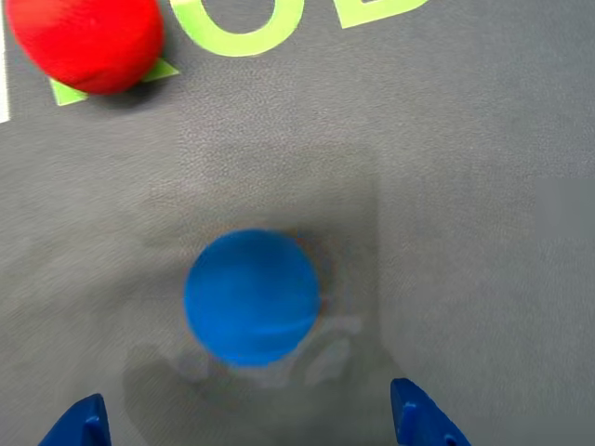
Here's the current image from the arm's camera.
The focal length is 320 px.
[INFO] the spot at (483, 28) range from camera: 10.0 cm
[INFO] the spot at (588, 82) observed depth: 10.3 cm
[INFO] lens-to-spot at (474, 28) distance: 10.0 cm
[INFO] the spot at (587, 74) depth from viewpoint: 10.3 cm
[INFO] direct distance the spot at (483, 28)–the spot at (474, 28): 0.3 cm
